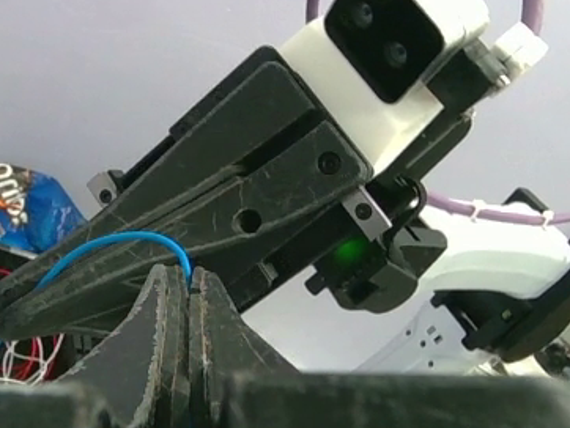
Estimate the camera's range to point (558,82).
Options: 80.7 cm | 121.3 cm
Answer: 80.7 cm
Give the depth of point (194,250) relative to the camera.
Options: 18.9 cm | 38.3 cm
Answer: 18.9 cm
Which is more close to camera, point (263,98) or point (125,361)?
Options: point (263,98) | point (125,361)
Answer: point (125,361)
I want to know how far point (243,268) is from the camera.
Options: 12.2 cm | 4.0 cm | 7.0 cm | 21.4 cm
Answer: 21.4 cm
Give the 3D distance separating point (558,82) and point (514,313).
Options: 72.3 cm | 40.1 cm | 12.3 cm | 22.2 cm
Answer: 40.1 cm
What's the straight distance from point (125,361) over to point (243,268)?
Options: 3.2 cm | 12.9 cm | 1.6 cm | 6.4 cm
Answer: 12.9 cm
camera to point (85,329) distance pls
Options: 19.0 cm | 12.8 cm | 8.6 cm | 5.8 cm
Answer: 19.0 cm
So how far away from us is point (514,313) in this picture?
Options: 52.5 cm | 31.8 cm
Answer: 52.5 cm
